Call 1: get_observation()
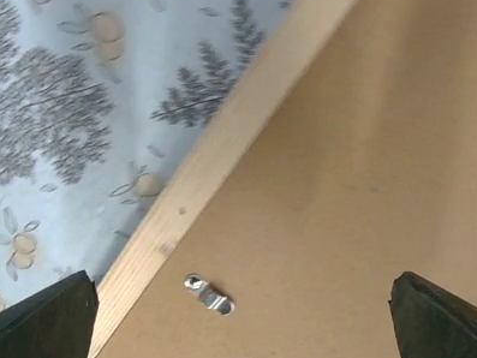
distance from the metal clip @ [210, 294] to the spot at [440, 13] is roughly 13.2cm
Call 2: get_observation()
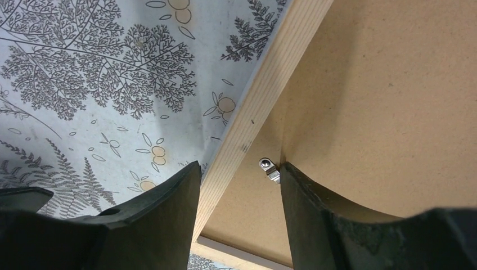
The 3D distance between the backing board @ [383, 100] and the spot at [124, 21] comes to 14.0cm.
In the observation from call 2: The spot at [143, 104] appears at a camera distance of 15.0cm.
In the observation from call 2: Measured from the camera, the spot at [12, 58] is 14.2cm away.
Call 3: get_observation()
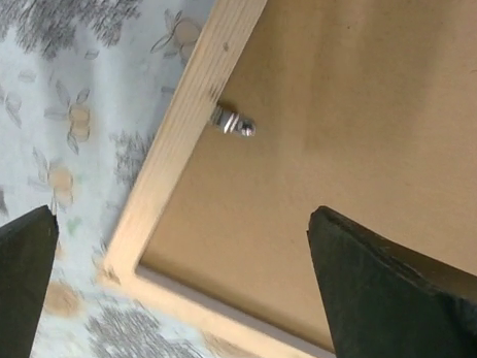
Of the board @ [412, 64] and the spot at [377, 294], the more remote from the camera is the board @ [412, 64].
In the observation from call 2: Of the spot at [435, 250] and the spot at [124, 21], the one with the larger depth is the spot at [124, 21].
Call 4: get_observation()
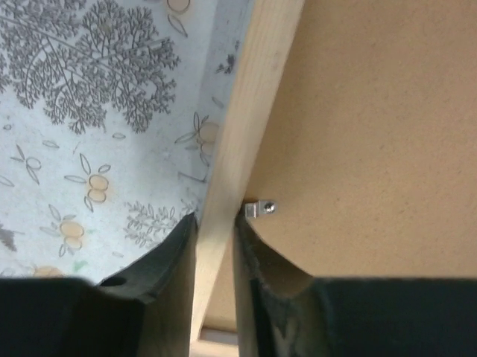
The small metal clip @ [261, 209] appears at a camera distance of 15.0cm.
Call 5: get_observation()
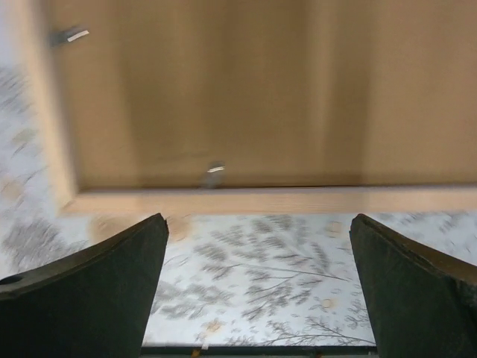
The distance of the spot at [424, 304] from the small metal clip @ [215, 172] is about 16.3cm.
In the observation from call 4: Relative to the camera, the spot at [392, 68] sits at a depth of 12.2cm.
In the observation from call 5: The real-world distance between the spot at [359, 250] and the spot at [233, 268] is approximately 13.4cm.
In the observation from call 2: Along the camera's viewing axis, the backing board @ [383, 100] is 12.5cm out.
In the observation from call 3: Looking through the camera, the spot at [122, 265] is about 20.2cm away.
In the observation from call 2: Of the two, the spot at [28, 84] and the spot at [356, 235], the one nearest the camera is the spot at [356, 235].
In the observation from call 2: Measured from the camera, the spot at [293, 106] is 13.1cm away.
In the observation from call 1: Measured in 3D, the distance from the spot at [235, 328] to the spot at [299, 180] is 6.9cm.
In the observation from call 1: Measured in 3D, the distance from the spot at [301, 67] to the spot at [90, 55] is 7.7cm.
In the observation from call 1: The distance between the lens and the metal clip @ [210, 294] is 20.7cm.
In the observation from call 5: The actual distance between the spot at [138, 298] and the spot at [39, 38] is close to 17.6cm.
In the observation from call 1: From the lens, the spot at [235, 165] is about 19.2cm away.
